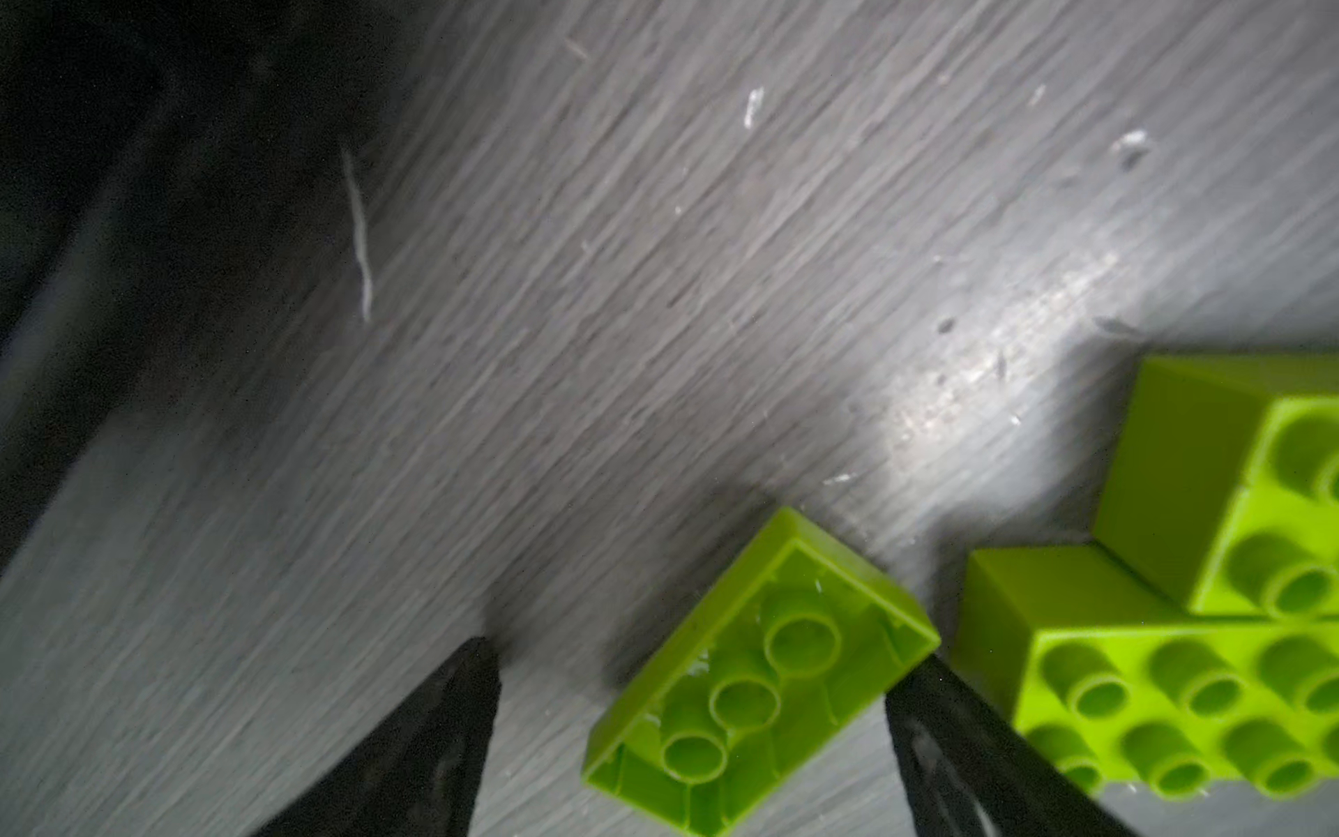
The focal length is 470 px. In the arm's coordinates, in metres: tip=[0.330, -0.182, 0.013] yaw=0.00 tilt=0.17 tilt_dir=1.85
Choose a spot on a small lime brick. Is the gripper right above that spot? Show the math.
Small lime brick: pixel (802, 635)
Going straight down, the gripper lands at: (682, 670)
Offset right in the image ≈ 0.022 m
Offset up in the image ≈ 0.016 m
Image right, in the arm's axes = (cos(yaw), sin(yaw)) = (cos(0.00), sin(0.00)) = (1.000, 0.000)
Image up, in the arm's axes = (-sin(yaw), cos(yaw)) = (0.000, 1.000)
Move = offset right * image right + offset up * image up = 0.022 * (1.000, 0.000) + 0.016 * (0.000, 1.000) = (0.022, 0.016) m
New position = tip + move = (0.330, -0.182) + (0.022, 0.016) = (0.352, -0.166) m
Distance to move = sqrt(0.022^2 + 0.016^2) = 0.027 m
Lined up (within 0.02 m)? 0.027 >= 0.02, so no
